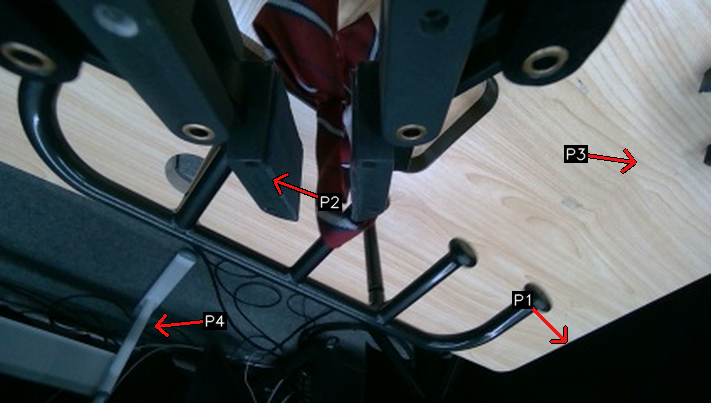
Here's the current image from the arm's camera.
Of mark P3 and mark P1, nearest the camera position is mark P3.
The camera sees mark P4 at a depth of 162.9 cm.
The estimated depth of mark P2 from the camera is 8.3 cm.
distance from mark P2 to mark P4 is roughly 186.6 cm
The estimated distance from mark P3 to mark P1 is 31.6 cm.
